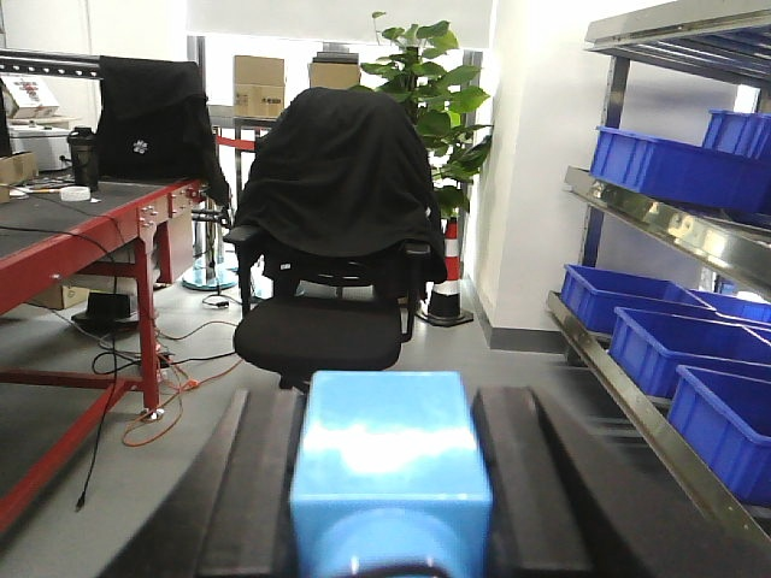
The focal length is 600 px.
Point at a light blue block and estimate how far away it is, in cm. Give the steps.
Position in the image: (392, 452)
Endpoints: (293, 474), (488, 474)
Span in the image = 488 - 293 = 195 px
Real span ≈ 2.7 cm
Distance = focal length · real span / span in the image = 600 · 2.7 / 195 = 8.3 cm
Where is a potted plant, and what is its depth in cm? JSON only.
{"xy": [422, 84], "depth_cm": 288.0}
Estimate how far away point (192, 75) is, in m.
2.080
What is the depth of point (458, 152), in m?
3.007
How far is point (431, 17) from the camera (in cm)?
310.9
